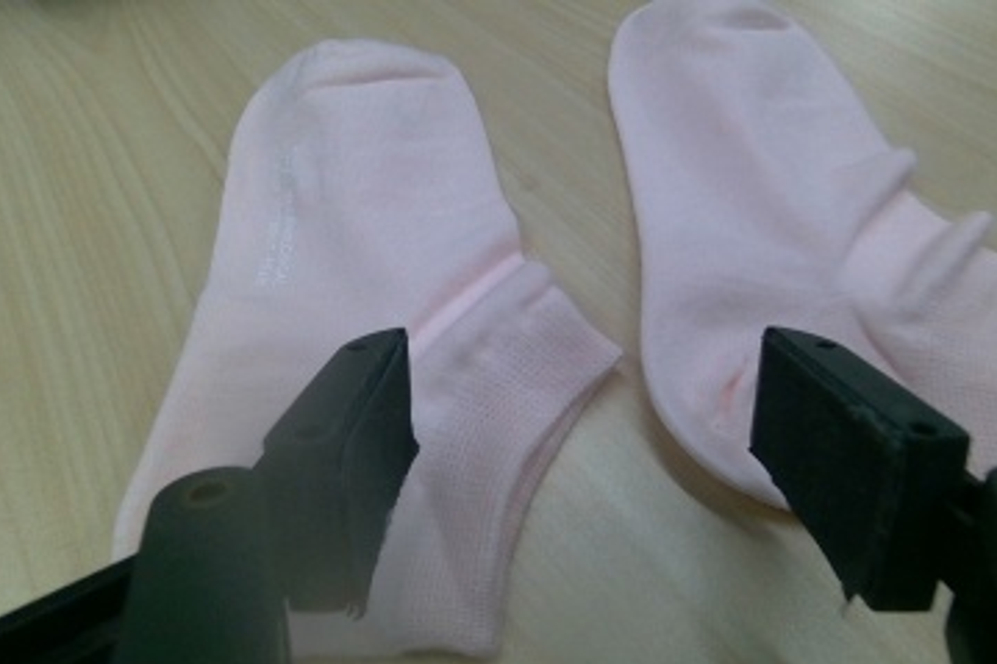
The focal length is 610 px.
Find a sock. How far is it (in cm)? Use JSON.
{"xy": [792, 240], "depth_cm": 15.2}
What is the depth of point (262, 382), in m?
0.136
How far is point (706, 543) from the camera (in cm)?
11.1
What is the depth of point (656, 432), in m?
0.125
